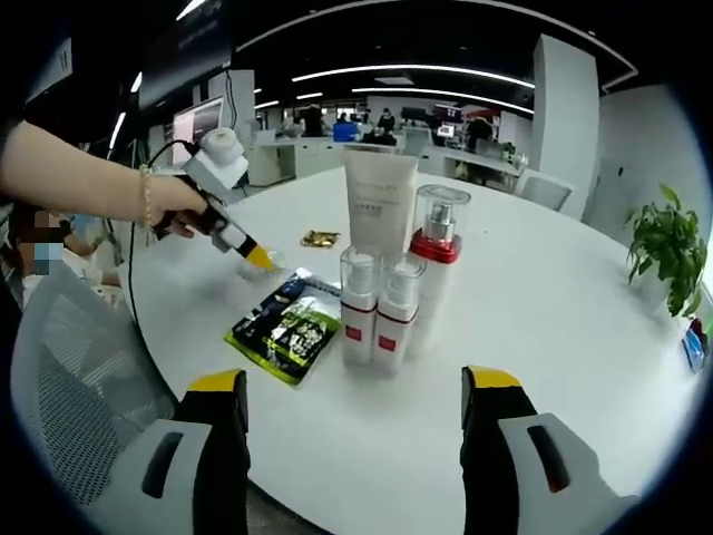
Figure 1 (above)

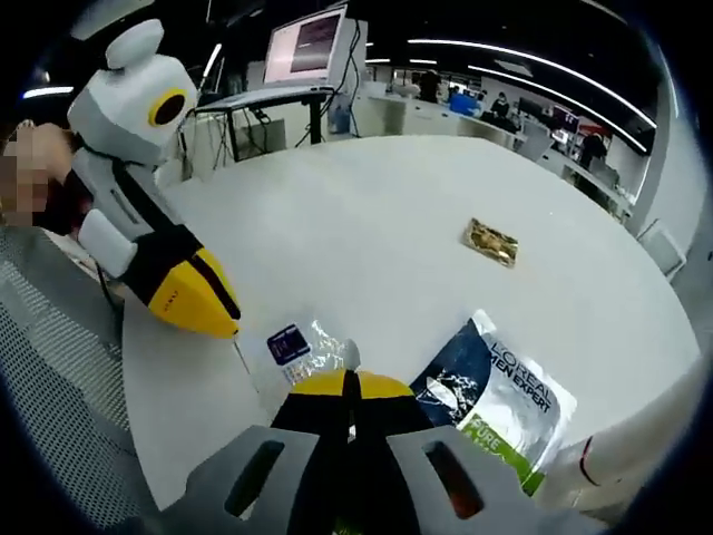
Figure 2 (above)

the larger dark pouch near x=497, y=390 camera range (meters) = 0.11
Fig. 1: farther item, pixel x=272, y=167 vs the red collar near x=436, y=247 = pixel x=272, y=167
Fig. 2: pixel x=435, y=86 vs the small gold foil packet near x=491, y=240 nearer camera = small gold foil packet near x=491, y=240
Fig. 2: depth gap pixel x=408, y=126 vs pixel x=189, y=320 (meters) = 2.32
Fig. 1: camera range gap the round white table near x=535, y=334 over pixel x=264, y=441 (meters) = 0.09
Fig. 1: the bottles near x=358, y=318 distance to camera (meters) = 0.18
